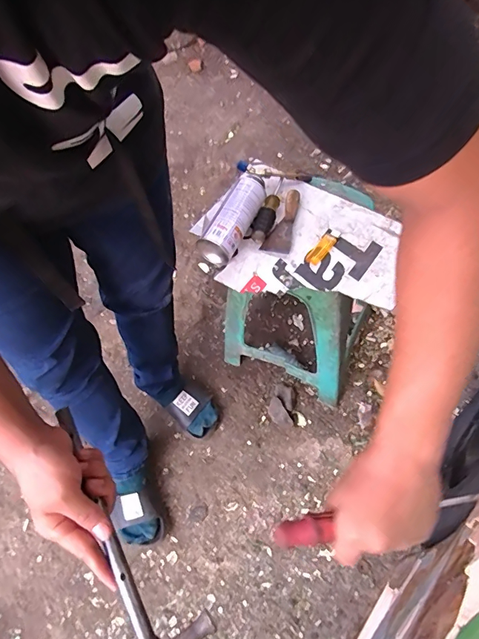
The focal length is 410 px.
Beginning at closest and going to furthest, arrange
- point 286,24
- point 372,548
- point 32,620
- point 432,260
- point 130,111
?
point 286,24 → point 432,260 → point 372,548 → point 130,111 → point 32,620

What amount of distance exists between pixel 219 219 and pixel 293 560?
767 mm

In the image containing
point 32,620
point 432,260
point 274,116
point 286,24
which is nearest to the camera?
point 286,24

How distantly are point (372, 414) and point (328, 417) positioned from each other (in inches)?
4.27

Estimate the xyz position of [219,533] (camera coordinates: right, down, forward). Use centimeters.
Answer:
(-4.6, 50.3, 97.3)

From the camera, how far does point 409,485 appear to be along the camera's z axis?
33.5cm

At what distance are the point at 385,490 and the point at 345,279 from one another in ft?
1.399

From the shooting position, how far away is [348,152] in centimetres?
26.4

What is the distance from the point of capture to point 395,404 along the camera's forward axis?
13.01 inches

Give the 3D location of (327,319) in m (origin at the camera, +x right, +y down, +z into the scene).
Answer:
(0.168, -0.001, 0.791)

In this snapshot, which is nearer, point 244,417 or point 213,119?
point 244,417

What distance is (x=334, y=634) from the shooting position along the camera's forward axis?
0.871 meters

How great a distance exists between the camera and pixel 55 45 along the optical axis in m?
0.201

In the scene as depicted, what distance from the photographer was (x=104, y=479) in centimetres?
41.2

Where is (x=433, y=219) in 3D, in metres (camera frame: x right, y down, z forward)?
(0.131, -0.068, 0.279)

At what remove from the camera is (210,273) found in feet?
4.284

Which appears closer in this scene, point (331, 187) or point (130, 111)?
point (130, 111)

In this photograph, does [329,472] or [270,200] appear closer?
[270,200]

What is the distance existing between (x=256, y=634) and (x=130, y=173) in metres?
0.944

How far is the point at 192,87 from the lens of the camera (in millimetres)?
1555

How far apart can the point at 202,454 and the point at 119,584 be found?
2.272ft

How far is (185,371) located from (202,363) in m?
0.053

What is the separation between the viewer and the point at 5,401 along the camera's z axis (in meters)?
0.391
